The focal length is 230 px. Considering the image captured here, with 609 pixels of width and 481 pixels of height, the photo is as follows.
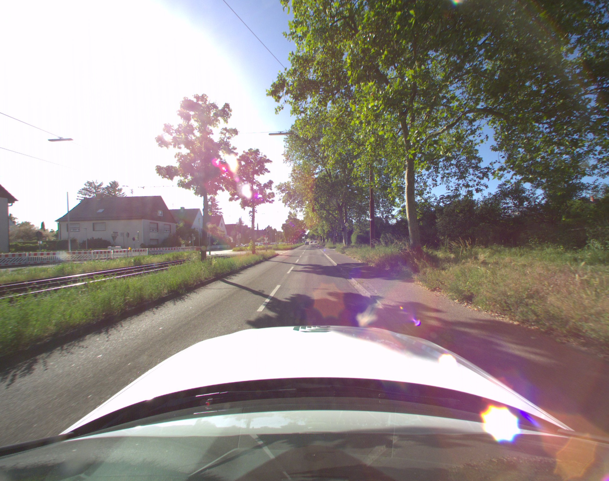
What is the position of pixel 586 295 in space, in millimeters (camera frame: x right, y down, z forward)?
(4096, 825, 3359)

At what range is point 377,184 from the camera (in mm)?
13801

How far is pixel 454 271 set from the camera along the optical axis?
254 inches

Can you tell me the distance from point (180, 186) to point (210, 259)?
3.63 meters

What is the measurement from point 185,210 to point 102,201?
1812 centimetres

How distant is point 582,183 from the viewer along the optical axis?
1217cm

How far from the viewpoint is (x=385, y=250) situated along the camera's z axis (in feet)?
41.5

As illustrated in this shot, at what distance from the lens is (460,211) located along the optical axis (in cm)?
1613

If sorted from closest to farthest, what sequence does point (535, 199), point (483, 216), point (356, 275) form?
1. point (356, 275)
2. point (535, 199)
3. point (483, 216)

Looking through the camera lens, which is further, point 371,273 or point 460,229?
point 460,229

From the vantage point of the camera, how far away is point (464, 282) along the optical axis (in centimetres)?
541

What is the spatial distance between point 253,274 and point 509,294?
896 cm

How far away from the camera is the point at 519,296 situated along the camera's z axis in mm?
4066

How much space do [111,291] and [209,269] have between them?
192 inches

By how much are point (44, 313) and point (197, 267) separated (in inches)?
212

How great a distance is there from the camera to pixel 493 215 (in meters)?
14.6

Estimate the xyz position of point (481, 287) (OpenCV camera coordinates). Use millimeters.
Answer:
(3497, 958, 4605)

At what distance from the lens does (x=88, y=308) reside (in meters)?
4.18

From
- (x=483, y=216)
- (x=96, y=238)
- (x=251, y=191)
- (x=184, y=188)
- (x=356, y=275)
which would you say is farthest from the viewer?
(x=96, y=238)

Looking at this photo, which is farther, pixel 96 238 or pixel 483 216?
pixel 96 238

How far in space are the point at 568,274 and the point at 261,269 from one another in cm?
1123

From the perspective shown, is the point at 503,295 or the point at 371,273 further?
the point at 371,273

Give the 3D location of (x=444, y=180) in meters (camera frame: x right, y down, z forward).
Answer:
(8.58, -3.66, 14.44)
